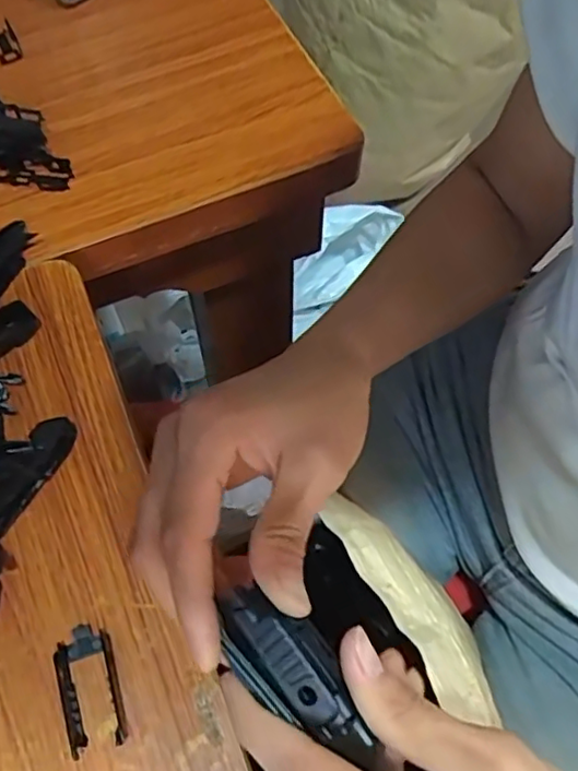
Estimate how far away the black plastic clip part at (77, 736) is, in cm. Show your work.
Endpoints: (92, 627), (115, 744)
Real size ≈ 5.1 cm
Apparent size = sqrt((115 - 92)^2 + (744 - 627)^2) = 119 px
Focal length ≈ 650 px
Distance = focal length * real size / apparent size = 650 * 5.1 / 119 = 27.9 cm
